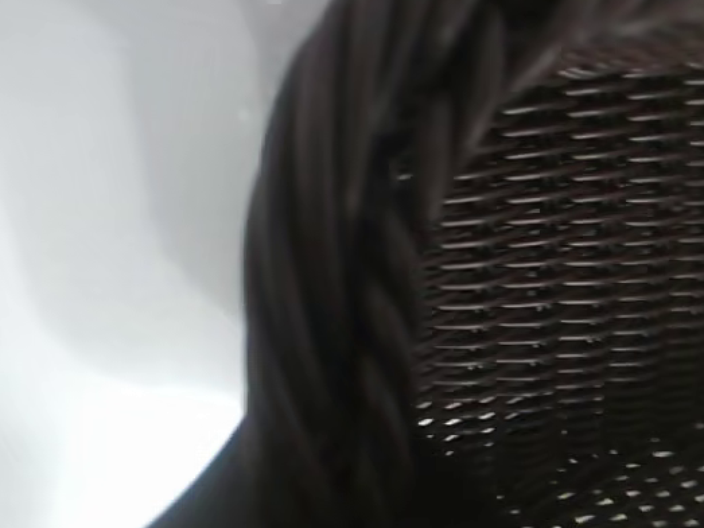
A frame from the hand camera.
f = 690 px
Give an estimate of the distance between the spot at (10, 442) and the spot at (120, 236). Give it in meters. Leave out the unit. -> 0.071
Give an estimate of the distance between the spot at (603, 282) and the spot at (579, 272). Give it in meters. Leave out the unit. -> 0.010
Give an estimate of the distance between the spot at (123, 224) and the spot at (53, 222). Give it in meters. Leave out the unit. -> 0.018
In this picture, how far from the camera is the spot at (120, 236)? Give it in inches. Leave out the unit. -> 7.6
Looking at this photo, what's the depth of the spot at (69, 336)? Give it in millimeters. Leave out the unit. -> 198
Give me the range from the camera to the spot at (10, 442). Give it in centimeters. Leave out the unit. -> 20.3
